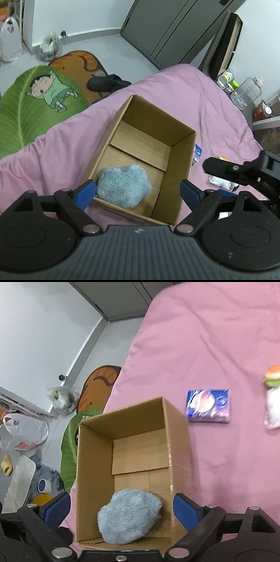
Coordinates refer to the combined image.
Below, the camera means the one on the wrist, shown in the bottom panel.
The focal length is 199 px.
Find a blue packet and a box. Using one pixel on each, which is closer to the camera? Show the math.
Blue packet: at (209, 406), depth: about 28.7 cm
Box: at (90, 474), depth: about 32.6 cm
Depths: 28.7 < 32.6
Closer: blue packet
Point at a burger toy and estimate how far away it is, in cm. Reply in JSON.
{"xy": [279, 374], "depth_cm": 21.8}
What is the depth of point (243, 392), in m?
0.274
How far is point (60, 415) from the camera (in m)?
1.347
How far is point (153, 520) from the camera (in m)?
0.267
